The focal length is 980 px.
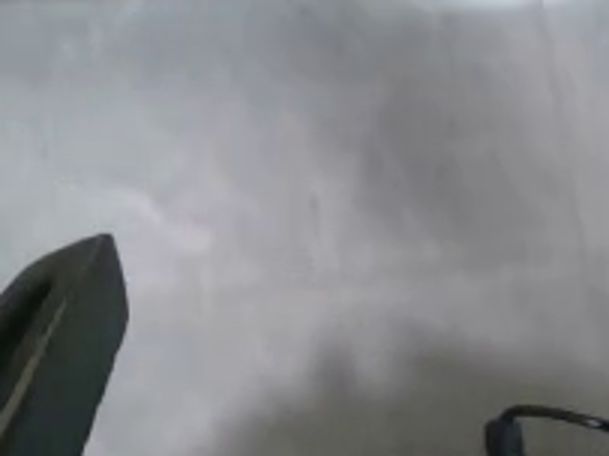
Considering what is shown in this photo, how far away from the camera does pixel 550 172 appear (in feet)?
2.910

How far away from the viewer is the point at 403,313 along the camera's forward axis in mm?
843

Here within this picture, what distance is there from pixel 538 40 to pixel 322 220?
271 mm

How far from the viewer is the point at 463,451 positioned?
80.9 cm

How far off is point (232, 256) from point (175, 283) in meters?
0.052

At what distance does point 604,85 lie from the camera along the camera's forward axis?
2.993 ft

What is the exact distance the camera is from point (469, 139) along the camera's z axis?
88.9 centimetres

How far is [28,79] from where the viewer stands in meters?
0.868

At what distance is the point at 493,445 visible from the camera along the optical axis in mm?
604

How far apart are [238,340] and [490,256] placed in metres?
0.233

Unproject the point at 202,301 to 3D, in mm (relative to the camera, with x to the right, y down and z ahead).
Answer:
(-84, 63, 835)

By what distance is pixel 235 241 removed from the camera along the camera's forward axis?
33.49 inches

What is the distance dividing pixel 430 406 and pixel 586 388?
5.56 inches

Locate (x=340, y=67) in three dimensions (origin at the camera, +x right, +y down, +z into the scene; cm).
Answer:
(3.4, -14.2, 89.6)

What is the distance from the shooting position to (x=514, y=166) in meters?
0.886

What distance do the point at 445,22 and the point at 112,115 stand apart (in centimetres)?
31.0

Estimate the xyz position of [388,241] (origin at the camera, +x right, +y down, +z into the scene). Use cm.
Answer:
(7.4, 1.2, 86.0)

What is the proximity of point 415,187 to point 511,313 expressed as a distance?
0.140 meters
